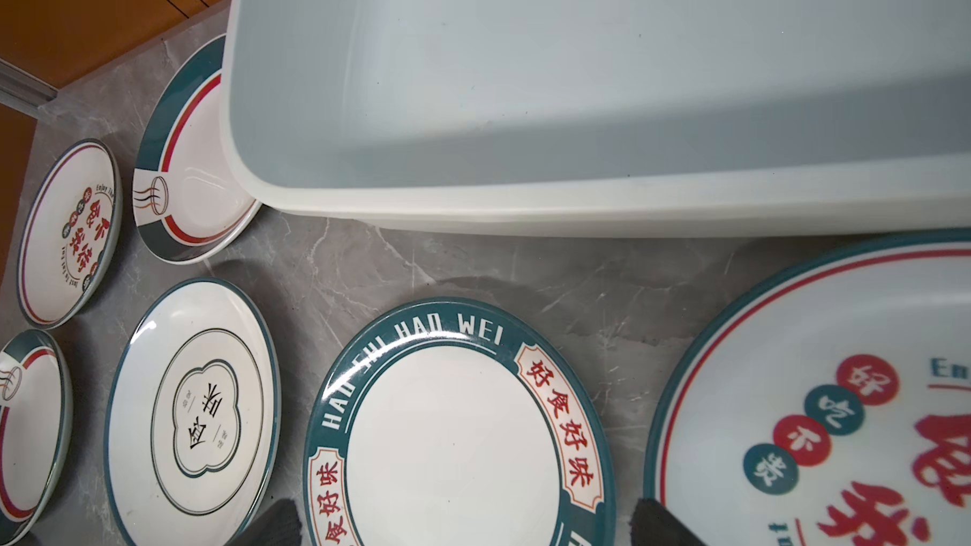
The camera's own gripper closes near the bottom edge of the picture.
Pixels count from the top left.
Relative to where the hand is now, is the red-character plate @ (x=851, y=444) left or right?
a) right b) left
a

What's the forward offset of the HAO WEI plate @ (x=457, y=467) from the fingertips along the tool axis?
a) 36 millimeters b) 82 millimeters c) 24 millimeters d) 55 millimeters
b

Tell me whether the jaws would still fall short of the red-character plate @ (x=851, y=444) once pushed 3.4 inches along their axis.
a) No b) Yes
a

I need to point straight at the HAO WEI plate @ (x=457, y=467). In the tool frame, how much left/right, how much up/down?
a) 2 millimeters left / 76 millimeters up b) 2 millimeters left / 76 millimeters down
b

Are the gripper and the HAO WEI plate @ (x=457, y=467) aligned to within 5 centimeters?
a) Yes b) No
b

